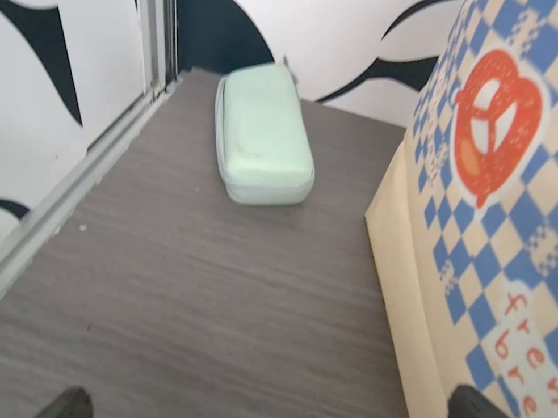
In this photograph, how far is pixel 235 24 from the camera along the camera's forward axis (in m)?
0.444

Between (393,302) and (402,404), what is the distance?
0.054 metres

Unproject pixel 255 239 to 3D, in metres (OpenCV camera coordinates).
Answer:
(-0.018, 0.020, 0.292)

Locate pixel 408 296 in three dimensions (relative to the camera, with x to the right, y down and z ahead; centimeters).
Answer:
(7.2, 4.5, 21.7)

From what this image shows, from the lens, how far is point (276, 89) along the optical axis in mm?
365

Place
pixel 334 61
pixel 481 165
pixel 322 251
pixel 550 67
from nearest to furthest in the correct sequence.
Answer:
pixel 550 67, pixel 481 165, pixel 322 251, pixel 334 61

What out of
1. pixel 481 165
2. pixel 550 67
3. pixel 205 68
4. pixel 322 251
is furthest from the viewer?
pixel 205 68

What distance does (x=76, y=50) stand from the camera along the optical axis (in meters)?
0.342

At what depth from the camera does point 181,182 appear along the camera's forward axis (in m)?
0.319

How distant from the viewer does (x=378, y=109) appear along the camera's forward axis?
0.471 meters

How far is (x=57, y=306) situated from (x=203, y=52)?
0.345m

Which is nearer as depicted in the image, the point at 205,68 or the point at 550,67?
the point at 550,67

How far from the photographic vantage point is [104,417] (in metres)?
0.198

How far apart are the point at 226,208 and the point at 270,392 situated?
13.7 centimetres

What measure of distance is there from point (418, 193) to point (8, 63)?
0.985ft

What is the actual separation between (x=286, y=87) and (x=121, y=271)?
226 mm

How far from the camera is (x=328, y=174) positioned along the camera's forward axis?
359 mm

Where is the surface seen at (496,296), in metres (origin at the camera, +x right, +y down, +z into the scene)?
(0.079, 0.029, 0.144)

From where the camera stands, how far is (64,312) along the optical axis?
22.9cm

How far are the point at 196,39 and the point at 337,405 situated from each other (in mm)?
412

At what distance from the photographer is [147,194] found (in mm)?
303

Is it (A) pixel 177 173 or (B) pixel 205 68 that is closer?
(A) pixel 177 173
